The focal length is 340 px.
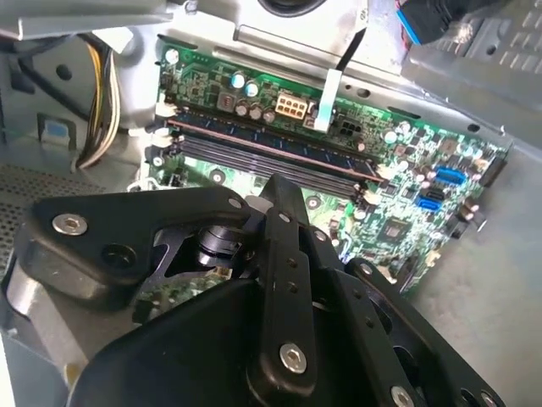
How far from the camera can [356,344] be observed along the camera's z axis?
0.238 ft

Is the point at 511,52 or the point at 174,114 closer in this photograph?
the point at 511,52

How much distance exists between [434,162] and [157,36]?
0.676 ft

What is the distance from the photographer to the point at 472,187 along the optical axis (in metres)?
0.248

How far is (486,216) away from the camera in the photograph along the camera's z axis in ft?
0.800

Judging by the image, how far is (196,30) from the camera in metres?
0.205

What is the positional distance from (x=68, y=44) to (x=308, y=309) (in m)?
0.231

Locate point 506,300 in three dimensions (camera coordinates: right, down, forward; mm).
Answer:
(152, 63, 214)

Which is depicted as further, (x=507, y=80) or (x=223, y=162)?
(x=223, y=162)

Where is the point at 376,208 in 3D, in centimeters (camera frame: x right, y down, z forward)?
(8.2, 0.4, 25.9)

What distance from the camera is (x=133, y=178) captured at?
0.240 meters

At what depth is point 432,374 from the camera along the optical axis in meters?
0.084

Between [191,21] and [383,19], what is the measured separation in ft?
0.389

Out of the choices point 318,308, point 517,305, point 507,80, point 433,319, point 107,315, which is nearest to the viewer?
point 107,315

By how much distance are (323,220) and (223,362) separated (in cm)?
20.9

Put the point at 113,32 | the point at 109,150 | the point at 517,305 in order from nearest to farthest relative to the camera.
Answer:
1. the point at 113,32
2. the point at 517,305
3. the point at 109,150

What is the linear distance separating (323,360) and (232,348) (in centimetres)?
2.1

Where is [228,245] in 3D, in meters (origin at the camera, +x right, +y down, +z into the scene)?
(-0.014, 0.014, 0.108)

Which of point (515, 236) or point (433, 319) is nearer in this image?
point (515, 236)

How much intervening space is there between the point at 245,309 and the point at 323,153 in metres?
0.155

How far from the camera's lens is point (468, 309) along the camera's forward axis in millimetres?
241

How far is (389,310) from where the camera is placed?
101 millimetres

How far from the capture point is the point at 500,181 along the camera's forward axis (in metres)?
0.240
